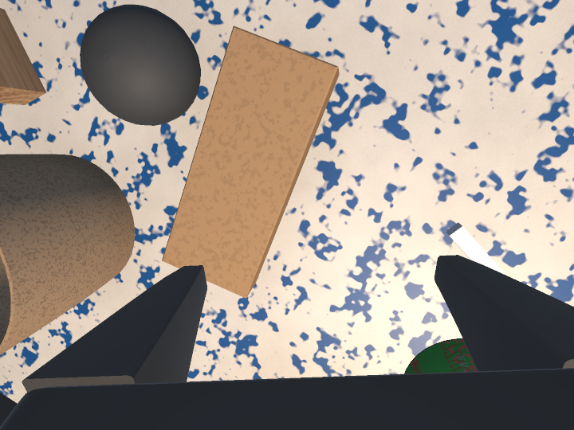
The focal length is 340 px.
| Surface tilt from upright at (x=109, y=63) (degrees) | 82 |
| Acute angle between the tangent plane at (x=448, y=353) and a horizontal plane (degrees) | 90 |
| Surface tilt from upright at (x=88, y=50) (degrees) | 65 |
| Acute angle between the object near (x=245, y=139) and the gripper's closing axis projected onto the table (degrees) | 66 |
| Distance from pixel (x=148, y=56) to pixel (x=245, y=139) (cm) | 5.7 |
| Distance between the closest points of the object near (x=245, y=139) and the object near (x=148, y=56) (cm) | 0.9 |
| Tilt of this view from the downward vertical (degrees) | 16 |
